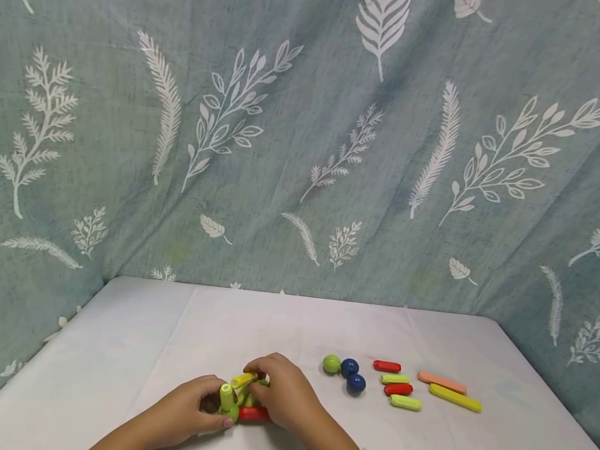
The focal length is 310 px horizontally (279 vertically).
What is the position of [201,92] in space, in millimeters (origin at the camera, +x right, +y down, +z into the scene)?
(-191, -285, 585)

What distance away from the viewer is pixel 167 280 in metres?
0.793

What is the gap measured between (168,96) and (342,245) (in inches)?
19.99

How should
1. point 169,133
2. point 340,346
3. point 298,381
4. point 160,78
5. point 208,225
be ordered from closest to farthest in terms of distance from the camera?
point 298,381 < point 160,78 < point 169,133 < point 340,346 < point 208,225

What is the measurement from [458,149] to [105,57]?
679mm

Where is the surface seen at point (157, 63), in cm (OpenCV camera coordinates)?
(-24.8, -31.0, 52.1)

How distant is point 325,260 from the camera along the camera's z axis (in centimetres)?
76.9

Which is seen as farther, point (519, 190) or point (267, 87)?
point (519, 190)

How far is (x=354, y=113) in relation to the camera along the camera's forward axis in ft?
1.972

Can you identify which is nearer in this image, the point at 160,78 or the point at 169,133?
the point at 160,78

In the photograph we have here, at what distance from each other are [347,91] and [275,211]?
30.9 centimetres

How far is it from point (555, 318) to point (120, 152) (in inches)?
37.67

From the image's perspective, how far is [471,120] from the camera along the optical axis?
0.634 meters

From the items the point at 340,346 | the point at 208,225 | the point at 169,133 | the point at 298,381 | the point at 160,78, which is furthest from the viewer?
the point at 208,225

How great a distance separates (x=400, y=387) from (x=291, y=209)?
0.449m

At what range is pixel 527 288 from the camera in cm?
72.9

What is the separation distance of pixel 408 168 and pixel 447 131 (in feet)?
0.360

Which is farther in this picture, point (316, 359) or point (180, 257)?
point (180, 257)

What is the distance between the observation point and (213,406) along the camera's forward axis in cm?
49.2

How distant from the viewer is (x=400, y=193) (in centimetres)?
69.2

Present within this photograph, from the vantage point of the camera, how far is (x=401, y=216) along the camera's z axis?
727mm

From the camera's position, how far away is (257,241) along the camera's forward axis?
0.735 m

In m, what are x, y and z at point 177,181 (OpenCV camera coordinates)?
(-0.266, -0.105, 0.657)
